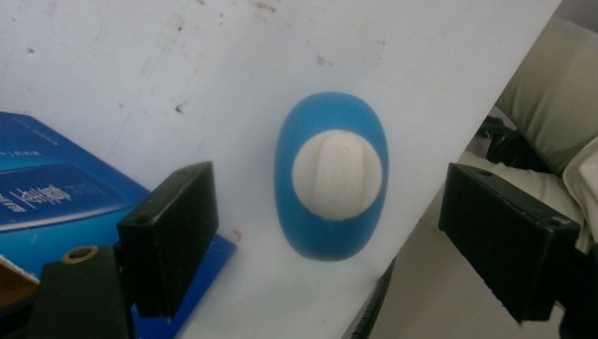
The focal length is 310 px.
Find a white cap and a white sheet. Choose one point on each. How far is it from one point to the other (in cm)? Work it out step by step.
White cap: pixel (337, 173), depth: about 10.1 cm
White sheet: pixel (212, 64), depth: about 29.2 cm
Difference in the image plane: about 14.0 cm
Depth difference = 29.2 - 10.1 = 19.1 cm
Straight-line distance = sqrt(difference in the image plane^2 + depth difference^2) = sqrt(14.0^2 + 19.1^2) = 23.7 cm
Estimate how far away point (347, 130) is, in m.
0.109
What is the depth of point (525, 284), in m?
0.074
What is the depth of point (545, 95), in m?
0.419
